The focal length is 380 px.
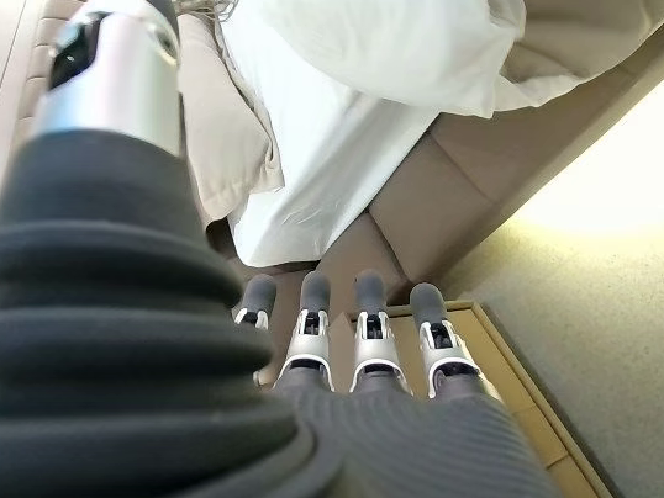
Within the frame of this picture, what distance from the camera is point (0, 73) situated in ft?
3.47

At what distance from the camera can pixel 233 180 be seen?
768mm

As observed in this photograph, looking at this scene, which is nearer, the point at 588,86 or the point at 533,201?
the point at 588,86

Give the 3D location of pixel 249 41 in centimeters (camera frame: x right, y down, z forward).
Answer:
(-17.6, -44.7, 80.5)

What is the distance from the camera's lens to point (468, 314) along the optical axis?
2.456 feet

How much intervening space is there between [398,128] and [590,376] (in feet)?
1.63

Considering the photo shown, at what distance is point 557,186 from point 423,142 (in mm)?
248

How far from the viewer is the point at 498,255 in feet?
2.51

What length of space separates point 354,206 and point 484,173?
10.64 inches

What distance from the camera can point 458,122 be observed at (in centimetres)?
60.4

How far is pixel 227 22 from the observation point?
0.91 meters

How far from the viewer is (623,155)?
629 millimetres

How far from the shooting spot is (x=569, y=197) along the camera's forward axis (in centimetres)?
68.5

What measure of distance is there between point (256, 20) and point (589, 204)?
718 millimetres

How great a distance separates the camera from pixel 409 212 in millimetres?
688

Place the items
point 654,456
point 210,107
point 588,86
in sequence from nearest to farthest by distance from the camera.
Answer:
point 588,86 < point 654,456 < point 210,107

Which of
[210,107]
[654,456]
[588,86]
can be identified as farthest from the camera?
[210,107]

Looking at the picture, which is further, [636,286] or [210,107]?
[210,107]

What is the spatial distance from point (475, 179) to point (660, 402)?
400 millimetres

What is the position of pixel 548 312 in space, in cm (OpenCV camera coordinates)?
(36.5, 10.4, 70.3)

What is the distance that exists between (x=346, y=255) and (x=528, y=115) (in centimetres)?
41.5

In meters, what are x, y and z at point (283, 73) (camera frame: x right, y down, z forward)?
(-0.090, -0.322, 0.688)
